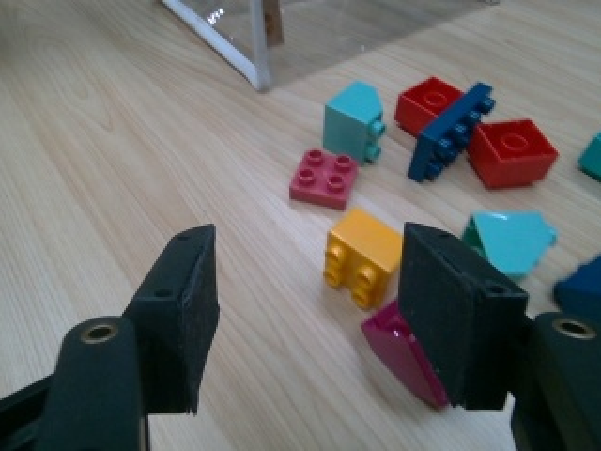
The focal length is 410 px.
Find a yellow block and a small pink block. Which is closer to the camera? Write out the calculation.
Yellow block: at (363, 256), depth ≈ 16.6 cm
Small pink block: at (325, 177), depth ≈ 22.3 cm
Depths: 16.6 < 22.3
Closer to the camera: yellow block
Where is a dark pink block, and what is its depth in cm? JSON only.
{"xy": [400, 354], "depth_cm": 15.2}
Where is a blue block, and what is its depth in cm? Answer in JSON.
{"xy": [449, 132], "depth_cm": 21.4}
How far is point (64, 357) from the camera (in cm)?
6.1
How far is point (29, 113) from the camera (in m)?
0.292
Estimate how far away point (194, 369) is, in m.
0.077
